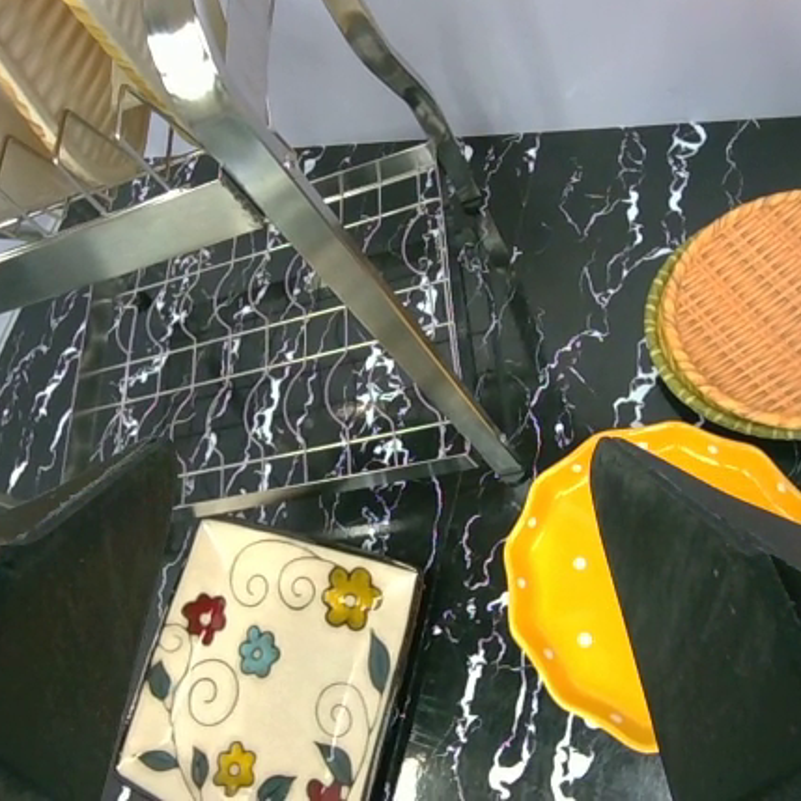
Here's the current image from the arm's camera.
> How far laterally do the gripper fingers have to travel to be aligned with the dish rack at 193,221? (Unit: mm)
Left: 71 millimeters.
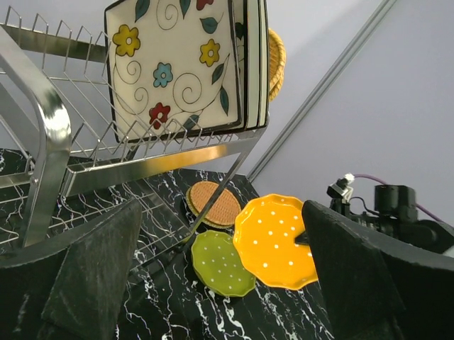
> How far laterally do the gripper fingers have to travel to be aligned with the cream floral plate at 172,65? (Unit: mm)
Left: 78 millimeters.
